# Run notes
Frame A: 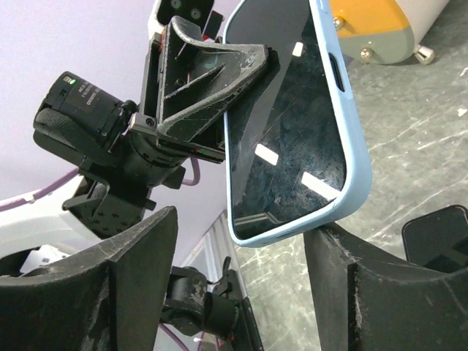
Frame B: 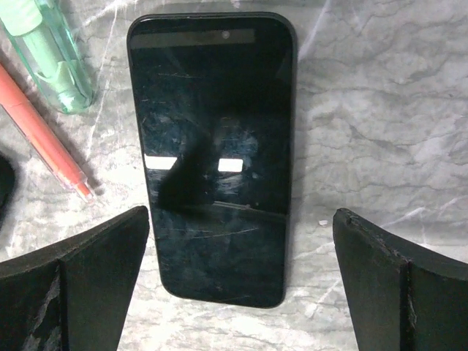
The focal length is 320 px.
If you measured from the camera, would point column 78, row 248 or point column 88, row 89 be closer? point column 78, row 248
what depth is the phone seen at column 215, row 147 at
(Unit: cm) 14.3
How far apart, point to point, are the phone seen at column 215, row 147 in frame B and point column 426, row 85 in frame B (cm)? 9.2
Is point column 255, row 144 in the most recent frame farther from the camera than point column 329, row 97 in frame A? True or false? True.
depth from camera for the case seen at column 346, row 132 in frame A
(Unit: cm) 10.1
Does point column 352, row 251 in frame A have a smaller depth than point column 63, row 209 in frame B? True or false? True.
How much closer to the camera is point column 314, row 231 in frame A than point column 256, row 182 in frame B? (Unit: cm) 2.9
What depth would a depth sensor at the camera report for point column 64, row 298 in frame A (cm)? 6.3
